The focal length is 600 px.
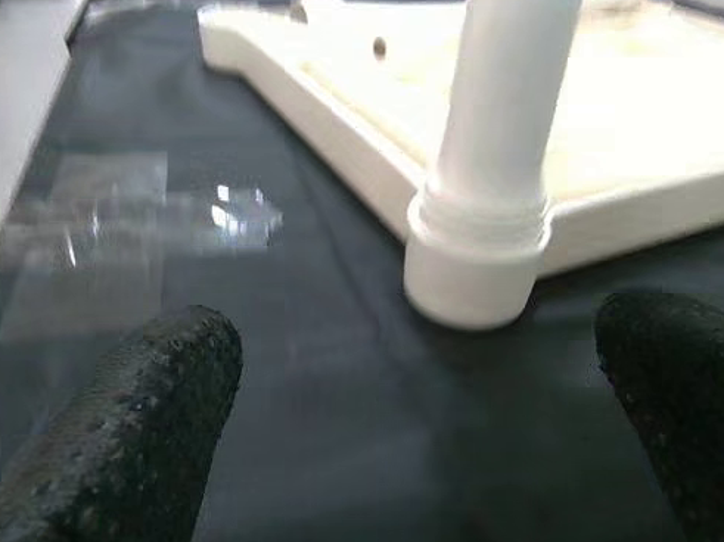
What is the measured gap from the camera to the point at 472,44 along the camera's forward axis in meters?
0.183

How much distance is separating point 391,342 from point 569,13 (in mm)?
129

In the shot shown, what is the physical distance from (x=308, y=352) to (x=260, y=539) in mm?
74

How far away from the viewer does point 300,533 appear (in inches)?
6.48

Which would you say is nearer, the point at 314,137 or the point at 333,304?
the point at 333,304

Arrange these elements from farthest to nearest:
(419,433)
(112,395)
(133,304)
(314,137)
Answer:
1. (314,137)
2. (133,304)
3. (419,433)
4. (112,395)

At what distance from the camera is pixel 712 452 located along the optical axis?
71mm

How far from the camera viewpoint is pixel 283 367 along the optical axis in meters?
0.215

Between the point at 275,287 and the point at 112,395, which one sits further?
the point at 275,287

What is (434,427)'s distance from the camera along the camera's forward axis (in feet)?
0.649

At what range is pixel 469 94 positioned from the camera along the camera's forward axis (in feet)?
0.628

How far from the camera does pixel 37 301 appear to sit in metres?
0.236

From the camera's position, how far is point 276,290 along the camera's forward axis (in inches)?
9.90

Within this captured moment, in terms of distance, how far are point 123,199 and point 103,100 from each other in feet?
0.466

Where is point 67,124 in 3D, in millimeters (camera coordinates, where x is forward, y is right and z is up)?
(372, -181, 91)

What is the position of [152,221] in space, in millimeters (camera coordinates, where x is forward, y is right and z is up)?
(288, -99, 24)

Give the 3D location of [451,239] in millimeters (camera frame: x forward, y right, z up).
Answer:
(220, 34, 12)

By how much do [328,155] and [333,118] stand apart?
0.95 inches

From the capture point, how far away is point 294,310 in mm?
242

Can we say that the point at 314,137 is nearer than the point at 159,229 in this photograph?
No

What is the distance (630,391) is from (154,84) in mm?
430

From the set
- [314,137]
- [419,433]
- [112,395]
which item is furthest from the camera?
[314,137]
